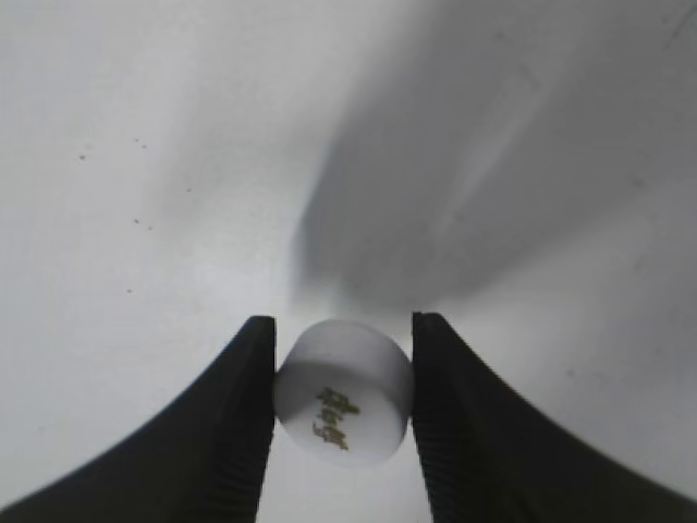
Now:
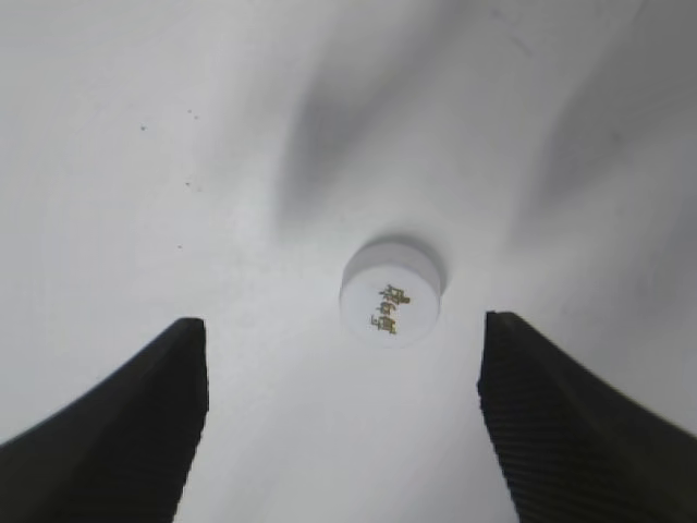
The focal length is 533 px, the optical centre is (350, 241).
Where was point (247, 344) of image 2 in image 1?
hidden
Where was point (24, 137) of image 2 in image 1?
out of view
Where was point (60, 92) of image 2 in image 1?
out of view
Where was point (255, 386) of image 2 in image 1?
hidden
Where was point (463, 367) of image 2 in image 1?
hidden
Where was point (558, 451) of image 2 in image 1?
on the gripper
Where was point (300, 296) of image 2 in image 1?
hidden
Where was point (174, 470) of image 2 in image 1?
on the gripper
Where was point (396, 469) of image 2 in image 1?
out of view
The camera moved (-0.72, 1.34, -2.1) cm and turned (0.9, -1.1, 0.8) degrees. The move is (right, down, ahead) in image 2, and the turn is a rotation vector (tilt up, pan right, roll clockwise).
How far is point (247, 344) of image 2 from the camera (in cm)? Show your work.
Same point in image 1: hidden, so can't triangulate
Depth ≈ 17.0 cm
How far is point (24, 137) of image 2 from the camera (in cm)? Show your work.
Same point in image 1: out of view, so can't triangulate
Depth ≈ 15.0 cm
